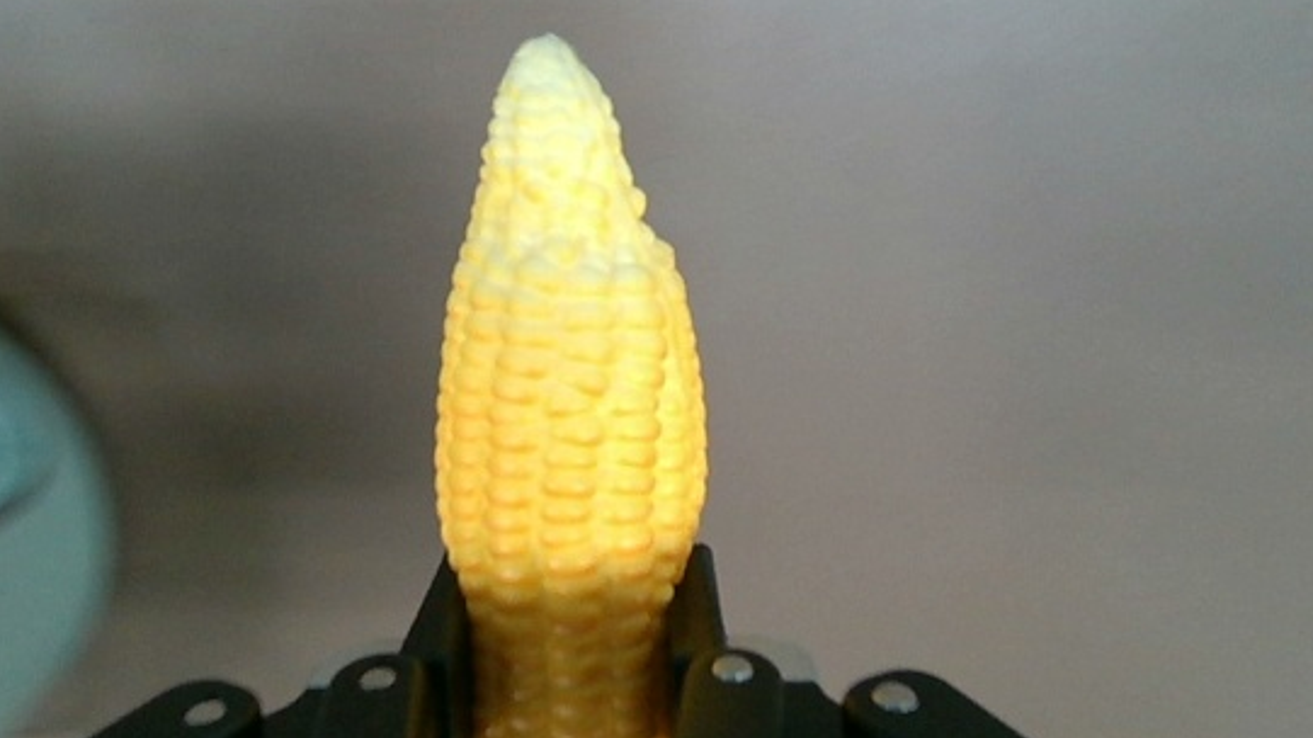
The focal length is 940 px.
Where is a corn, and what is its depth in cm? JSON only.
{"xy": [569, 401], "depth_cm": 13.6}
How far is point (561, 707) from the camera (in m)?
0.139
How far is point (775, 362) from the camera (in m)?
0.421
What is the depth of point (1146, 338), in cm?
42.0
